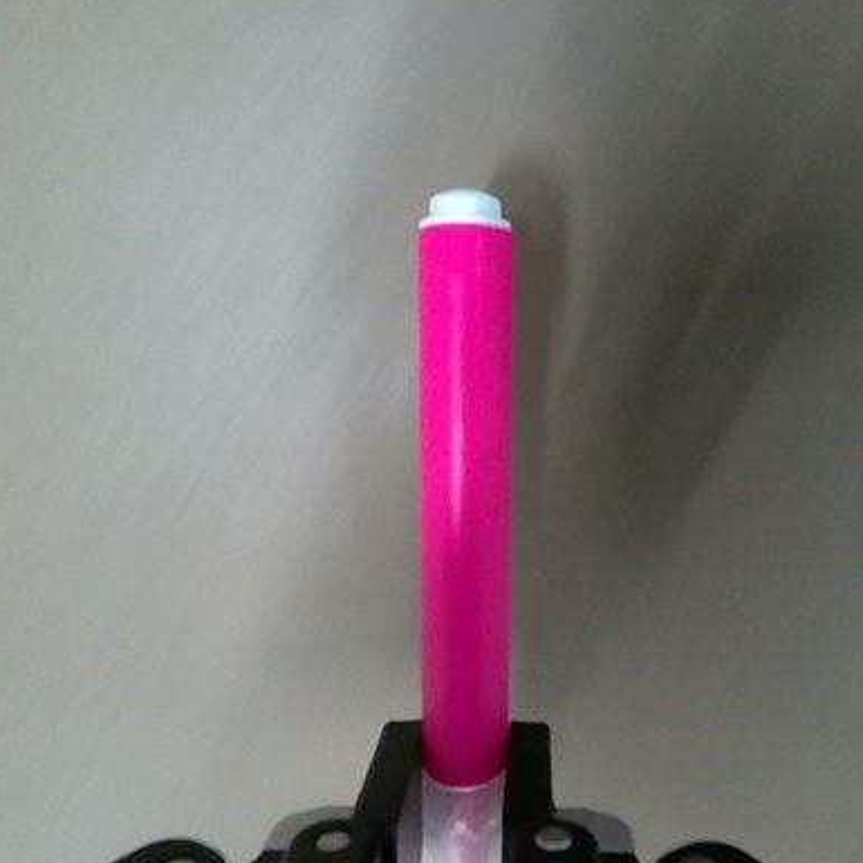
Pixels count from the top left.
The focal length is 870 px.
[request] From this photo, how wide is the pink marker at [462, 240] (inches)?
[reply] 0.5
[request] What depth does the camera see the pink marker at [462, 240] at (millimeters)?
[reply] 123
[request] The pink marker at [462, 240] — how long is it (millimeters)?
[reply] 94
